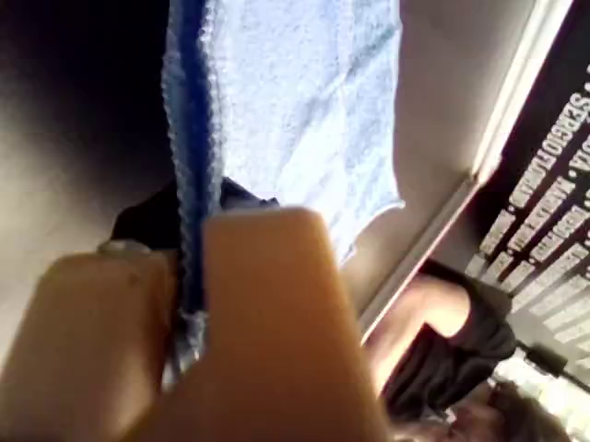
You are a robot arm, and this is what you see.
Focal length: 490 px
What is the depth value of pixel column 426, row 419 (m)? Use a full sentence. The range from the camera to pixel column 426, row 419 is 1.188 metres.
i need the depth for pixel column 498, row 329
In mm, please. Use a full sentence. From the lens, pixel column 498, row 329 is about 1058 millimetres away.
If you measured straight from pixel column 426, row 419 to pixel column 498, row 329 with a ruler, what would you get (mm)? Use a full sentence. Measured point to point, pixel column 426, row 419 and pixel column 498, row 329 are 304 millimetres apart.
